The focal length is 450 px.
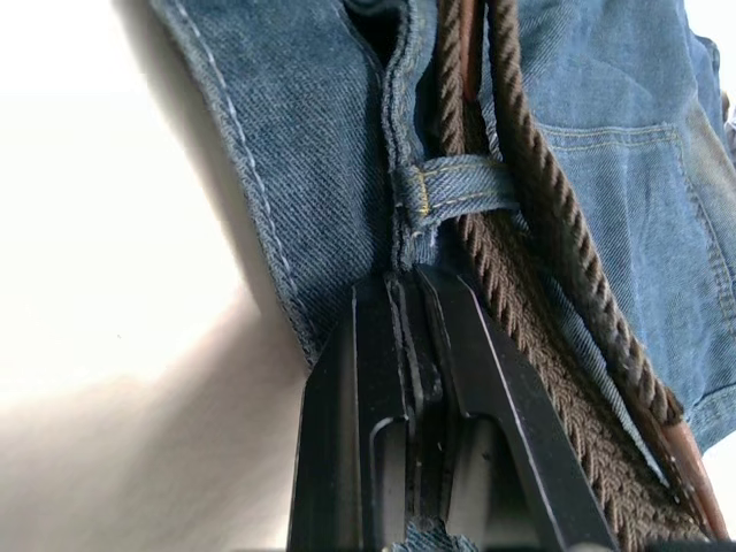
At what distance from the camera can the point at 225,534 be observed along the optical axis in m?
0.082

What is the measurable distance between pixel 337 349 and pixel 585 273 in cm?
5.7

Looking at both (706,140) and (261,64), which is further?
(706,140)

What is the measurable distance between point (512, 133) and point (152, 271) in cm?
7.7

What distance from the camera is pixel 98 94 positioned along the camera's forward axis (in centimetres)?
7.9

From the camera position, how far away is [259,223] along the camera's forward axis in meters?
0.084

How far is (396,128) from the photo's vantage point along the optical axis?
0.091 metres

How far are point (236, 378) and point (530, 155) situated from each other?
0.075 metres

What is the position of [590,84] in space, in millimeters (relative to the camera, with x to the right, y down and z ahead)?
(83, -70, 168)

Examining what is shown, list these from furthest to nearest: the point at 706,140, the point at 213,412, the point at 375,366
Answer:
the point at 706,140
the point at 213,412
the point at 375,366

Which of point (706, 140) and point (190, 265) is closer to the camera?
point (190, 265)

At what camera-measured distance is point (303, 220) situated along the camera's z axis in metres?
0.086

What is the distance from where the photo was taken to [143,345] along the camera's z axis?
78mm

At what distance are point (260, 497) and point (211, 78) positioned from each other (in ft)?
0.258

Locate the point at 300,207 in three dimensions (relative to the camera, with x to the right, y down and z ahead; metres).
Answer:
(-0.013, -0.012, 0.086)

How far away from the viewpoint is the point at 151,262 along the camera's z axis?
3.17 inches

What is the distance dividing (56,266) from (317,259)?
4.3cm

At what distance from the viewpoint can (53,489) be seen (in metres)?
0.068

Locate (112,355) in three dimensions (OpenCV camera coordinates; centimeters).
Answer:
(-4.3, 1.4, 7.5)

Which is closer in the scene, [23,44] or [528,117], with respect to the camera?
[23,44]

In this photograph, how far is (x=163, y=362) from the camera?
0.080 metres

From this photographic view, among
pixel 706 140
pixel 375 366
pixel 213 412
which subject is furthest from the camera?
pixel 706 140

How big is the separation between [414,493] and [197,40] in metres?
0.084
